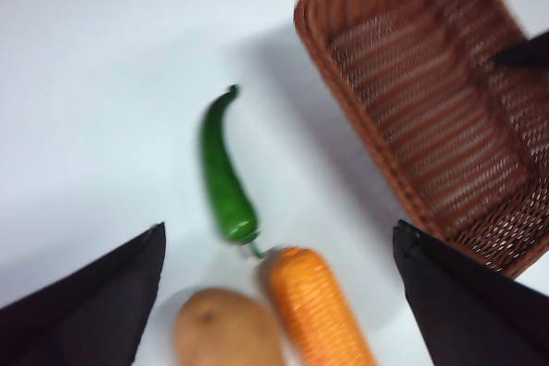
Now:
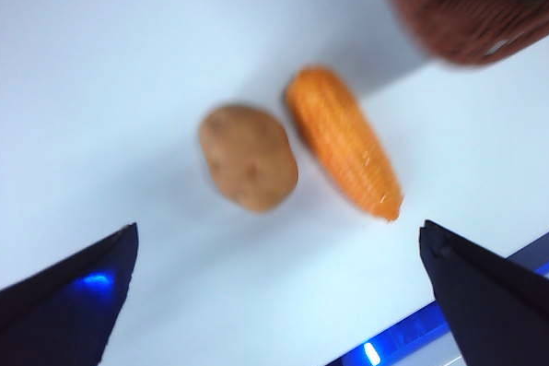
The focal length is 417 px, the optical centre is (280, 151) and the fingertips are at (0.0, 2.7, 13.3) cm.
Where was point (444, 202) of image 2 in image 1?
out of view
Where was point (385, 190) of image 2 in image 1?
out of view
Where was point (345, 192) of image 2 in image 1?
out of view
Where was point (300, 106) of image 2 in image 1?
[290, 295]
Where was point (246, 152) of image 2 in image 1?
[246, 357]
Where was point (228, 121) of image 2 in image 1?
[222, 313]
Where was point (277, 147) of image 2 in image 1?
[276, 353]
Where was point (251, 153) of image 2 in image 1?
[252, 359]
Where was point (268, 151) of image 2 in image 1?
[268, 359]
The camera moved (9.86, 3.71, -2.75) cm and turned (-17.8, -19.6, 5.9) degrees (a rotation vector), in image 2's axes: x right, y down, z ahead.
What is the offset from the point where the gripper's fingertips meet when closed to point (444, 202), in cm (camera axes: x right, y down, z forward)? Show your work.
Match in image 1: out of view, so can't triangulate
Depth by eye ≈ 34.5 cm
Right of the camera = (x - centre x) × depth / focal length = (444 - 280) × 34.5 / 417 = 13.6 cm
Down from the camera = (y - centre y) × depth / focal length = (202 - 151) × 34.5 / 417 = 4.2 cm
From the fingertips = (right, down, depth) - fingertips = (13.6, 4.2, 34.5) - (0.0, 2.7, 13.3) = (13.6, 1.5, 21.2) cm
Between the fingers? no
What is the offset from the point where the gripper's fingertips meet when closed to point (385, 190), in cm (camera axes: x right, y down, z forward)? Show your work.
Match in image 1: out of view, so can't triangulate
Depth by eye ≈ 30.2 cm
Right of the camera = (x - centre x) × depth / focal length = (385 - 280) × 30.2 / 417 = 7.6 cm
Down from the camera = (y - centre y) × depth / focal length = (190 - 151) × 30.2 / 417 = 2.8 cm
From the fingertips = (right, down, depth) - fingertips = (7.6, 2.8, 30.2) - (0.0, 2.7, 13.3) = (7.6, 0.1, 16.9) cm
Between the fingers? no
